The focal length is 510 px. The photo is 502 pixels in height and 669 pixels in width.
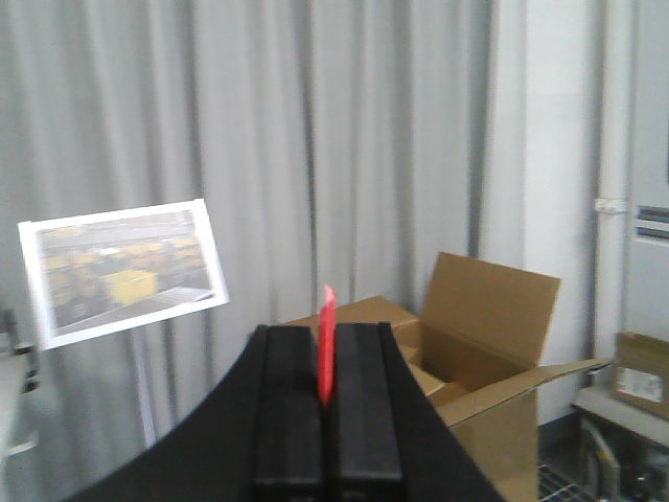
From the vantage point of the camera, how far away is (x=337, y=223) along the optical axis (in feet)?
5.256

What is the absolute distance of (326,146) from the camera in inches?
59.86

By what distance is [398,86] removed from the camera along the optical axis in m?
1.559

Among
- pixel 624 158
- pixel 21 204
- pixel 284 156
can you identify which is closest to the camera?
pixel 21 204

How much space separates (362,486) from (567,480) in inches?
66.35

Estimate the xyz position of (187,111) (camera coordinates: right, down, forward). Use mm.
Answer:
(-349, -308, 1343)

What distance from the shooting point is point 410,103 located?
1533mm

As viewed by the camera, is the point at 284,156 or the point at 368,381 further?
the point at 284,156

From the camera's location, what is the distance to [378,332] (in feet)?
0.352

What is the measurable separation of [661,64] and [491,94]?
1.493 ft

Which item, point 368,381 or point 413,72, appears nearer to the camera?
point 368,381

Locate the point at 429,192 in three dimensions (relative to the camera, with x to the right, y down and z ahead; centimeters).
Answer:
(33.9, -11.7, 162.8)

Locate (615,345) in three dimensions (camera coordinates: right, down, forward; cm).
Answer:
(91.0, 35.9, 161.1)

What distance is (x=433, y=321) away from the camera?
1517 millimetres

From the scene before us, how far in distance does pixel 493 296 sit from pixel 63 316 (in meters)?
1.013

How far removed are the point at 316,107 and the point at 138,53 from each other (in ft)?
1.602

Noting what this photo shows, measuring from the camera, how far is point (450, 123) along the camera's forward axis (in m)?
1.604

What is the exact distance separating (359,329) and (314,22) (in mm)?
1430

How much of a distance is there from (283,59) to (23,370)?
975 millimetres

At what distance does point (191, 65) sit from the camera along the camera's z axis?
132.5cm

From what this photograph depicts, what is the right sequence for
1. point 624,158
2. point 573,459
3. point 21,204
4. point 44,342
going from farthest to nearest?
point 573,459, point 624,158, point 21,204, point 44,342

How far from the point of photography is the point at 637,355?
152.5 centimetres
